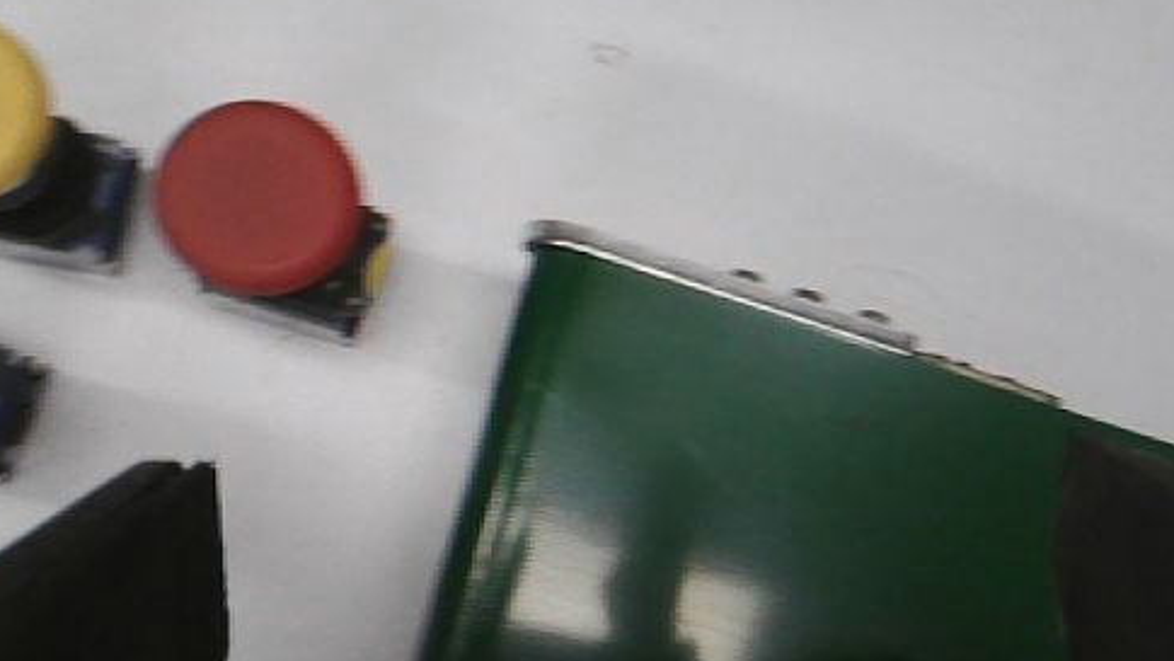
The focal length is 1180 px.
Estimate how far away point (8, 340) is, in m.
0.286
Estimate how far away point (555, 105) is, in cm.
31.9
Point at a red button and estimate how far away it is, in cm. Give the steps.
Location: (257, 194)
Endpoints: (156, 198), (359, 198)
Size in pixels = 359 − 156 = 203 px
True size ≈ 3.8 cm
Distance from the camera = focal length × true size / size in pixels = 1180 × 3.8 / 203 = 22.1 cm
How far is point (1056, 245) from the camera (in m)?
0.333
